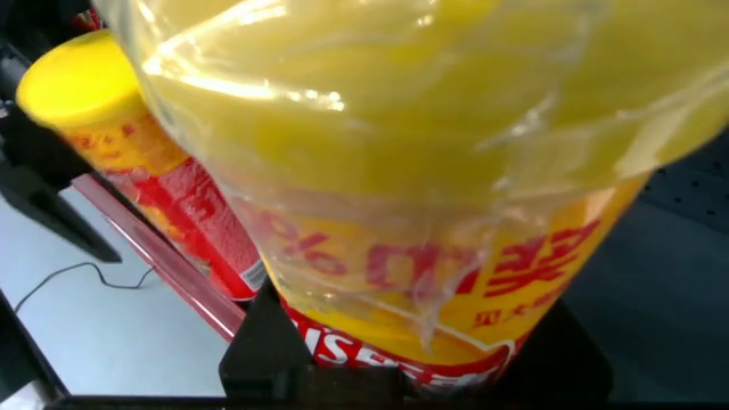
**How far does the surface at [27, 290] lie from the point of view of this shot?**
1.40m

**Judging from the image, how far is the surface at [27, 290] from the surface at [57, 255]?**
0.15m

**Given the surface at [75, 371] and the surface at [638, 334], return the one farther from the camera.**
the surface at [75, 371]

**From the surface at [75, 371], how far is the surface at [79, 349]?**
0.07m

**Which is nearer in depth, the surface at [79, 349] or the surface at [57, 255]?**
the surface at [79, 349]

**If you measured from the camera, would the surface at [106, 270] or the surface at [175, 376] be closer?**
the surface at [175, 376]

